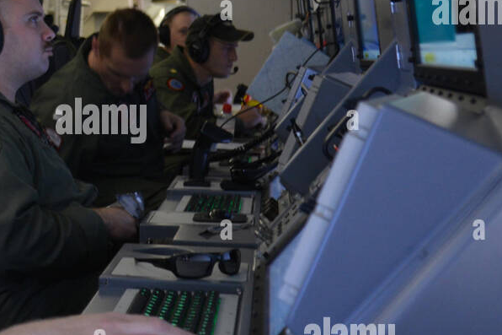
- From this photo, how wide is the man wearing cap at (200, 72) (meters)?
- About 0.486 meters.
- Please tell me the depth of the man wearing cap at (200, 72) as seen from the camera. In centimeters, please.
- About 470.8 centimeters.
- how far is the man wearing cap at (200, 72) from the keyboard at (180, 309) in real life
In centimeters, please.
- About 311.0 centimeters.
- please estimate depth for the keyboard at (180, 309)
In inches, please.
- About 65.9 inches.
